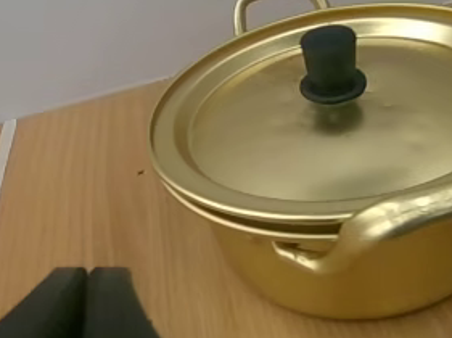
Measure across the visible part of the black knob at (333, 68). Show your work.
Real span ~ 3.3 cm
Edge pixels: (333, 24), (333, 103)
Apparent span = 103 - 24 = 79 px
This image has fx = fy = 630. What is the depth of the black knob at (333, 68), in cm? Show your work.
Distance from the camera = focal length * real span / apparent span = 630 * 3.3 / 79 = 26.3 cm
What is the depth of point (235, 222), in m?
0.228
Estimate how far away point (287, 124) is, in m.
0.260
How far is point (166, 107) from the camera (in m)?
0.306
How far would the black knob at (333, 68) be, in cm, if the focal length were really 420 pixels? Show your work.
Distance from the camera = focal length * real span / apparent span = 420 * 3.3 / 79 = 17.5 cm
